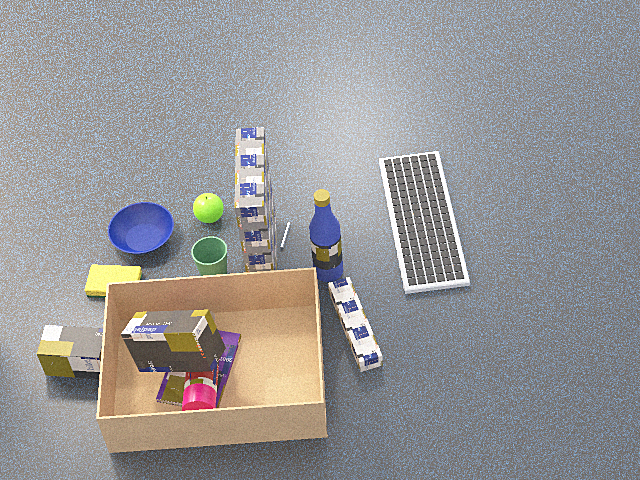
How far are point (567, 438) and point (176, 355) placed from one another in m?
0.72

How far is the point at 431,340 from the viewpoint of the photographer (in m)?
2.39

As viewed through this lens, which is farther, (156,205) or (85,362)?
(156,205)

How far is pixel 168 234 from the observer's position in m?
2.57

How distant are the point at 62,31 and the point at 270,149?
0.67 metres

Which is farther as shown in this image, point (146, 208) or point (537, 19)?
point (537, 19)

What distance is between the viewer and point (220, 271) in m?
2.46

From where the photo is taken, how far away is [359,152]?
270.7cm

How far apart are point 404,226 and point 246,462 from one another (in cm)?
60.7

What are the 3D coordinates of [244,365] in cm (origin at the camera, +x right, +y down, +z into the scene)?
(-14.4, 24.0, 237.5)

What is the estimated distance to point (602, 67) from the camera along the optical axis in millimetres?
2825

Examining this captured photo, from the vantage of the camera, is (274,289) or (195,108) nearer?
(274,289)

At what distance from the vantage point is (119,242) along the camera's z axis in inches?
101.18

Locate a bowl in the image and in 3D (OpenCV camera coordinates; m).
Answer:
(140,228), at (-0.376, -0.024, 2.604)

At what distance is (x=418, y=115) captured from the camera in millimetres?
2766

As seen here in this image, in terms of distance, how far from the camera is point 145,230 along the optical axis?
8.529 ft

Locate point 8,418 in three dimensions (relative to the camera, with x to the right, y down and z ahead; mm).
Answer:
(-585, 335, 2336)

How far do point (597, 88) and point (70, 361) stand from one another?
4.289ft
